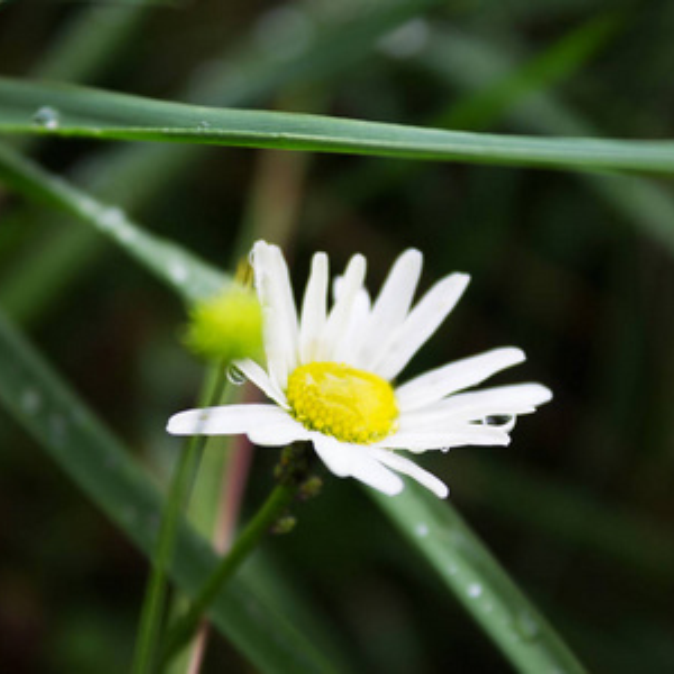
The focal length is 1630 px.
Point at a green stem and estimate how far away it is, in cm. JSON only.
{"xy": [230, 567], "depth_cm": 10.7}
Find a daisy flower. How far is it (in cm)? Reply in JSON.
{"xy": [362, 376], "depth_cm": 11.3}
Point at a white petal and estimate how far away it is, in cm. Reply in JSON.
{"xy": [277, 311], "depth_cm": 10.9}
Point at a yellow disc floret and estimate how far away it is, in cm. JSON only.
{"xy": [342, 403], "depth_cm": 11.0}
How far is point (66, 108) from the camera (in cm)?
13.1
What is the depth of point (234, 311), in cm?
9.5
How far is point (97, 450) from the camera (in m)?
0.133
